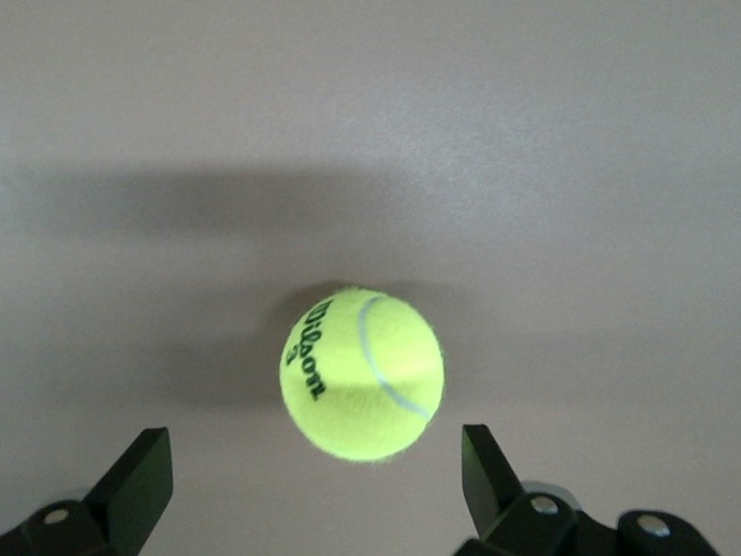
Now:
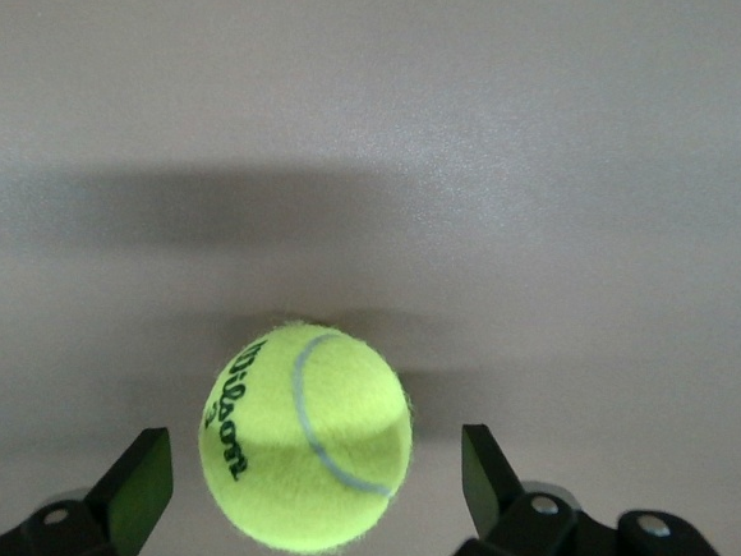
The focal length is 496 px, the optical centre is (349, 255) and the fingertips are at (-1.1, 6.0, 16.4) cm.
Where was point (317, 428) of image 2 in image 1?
[378, 361]
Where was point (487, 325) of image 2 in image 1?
[504, 297]
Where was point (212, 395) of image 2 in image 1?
[291, 341]
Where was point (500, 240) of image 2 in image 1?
[514, 227]
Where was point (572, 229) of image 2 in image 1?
[573, 219]
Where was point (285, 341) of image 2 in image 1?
[348, 300]
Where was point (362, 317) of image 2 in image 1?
[400, 287]
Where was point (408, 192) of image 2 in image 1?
[440, 186]
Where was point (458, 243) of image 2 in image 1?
[480, 228]
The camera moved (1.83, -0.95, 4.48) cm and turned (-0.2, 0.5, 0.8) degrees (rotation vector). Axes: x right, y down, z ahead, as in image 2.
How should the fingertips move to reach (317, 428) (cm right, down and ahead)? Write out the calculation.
In image 1: (378, 361)
Lens distortion: small
Corrected for the turn = (378, 361) rotated by (0.2, -0.5, -0.8) degrees = (375, 359)
Parallax in y = 359 − 428 = -69 px
Pixels from centre = 359 − 255 = 104 px
Depth = (focal length × move down − pixels from centre × move ahead) / parallax = (496 × (-0.95) − 104 × 4.48) / (-69) = (-471.2 − 465.92) / (-69) = -937.12 / (-69) = 13.6 cm
Right of the camera = (x − centre x) × depth / focal length = (317 − 349) × 13.6 / 496 = -0.9 cm
Down from the camera = (y − centre y) × depth / focal length = (428 − 255) × 13.6 / 496 = 4.7 cm
Offset = (right, down, depth) − fingertips = (-0.9, 4.7, 13.6) − (-1.1, 6.0, 16.4) = (0.2, -1.3, -2.8) cm
Between the fingers? maybe
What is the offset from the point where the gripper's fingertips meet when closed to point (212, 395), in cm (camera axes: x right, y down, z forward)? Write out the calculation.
In image 1: (291, 341)
Lens distortion: small
Corrected for the turn = (291, 341) rotated by (0.2, -0.5, -0.8) degrees = (288, 340)
Parallax in x = 288 − 212 = 76 px
Pixels from centre = 288 − 349 = -61 px
Depth = (focal length × move right − pixels from centre × move ahead) / parallax = (496 × 1.83 − (-61) × 4.48) / 76 = (907.68 − (-273.28)) / 76 = 1180.96 / 76 = 15.5 cm
Right of the camera = (x − centre x) × depth / focal length = (212 − 349) × 15.5 / 496 = -4.3 cm
Down from the camera = (y − centre y) × depth / focal length = (395 − 255) × 15.5 / 496 = 4.4 cm
Offset = (right, down, depth) − fingertips = (-4.3, 4.4, 15.5) − (-1.1, 6.0, 16.4) = (-3.2, -1.6, -0.9) cm
Between the fingers? maybe
